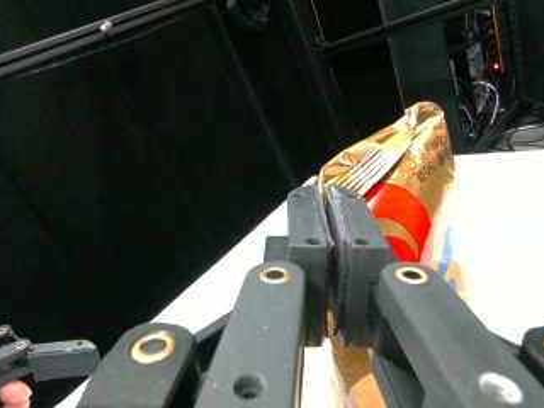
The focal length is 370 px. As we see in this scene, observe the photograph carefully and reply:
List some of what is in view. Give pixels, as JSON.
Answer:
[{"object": "packet", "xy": [405, 182]}]

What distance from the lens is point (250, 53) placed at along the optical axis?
1262mm

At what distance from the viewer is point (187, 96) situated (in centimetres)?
113.0

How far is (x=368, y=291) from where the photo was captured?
81mm

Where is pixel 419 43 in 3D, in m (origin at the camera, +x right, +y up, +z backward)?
(0.522, 0.570, -1.280)

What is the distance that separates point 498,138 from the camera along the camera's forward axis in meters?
1.620

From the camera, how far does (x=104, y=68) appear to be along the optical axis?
98.5cm

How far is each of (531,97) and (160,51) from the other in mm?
1543

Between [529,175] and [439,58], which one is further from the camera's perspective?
[439,58]

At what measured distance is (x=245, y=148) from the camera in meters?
1.262

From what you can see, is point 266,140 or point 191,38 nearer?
point 191,38

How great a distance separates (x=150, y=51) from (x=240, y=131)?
358 millimetres

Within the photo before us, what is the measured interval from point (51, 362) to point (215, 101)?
1.049 m

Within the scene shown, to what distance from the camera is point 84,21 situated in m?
0.959

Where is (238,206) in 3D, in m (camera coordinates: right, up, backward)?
(-0.110, -0.009, -1.253)

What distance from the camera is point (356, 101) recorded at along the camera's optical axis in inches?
55.66

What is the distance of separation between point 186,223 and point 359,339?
1.095 metres

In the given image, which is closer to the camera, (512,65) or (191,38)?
(191,38)
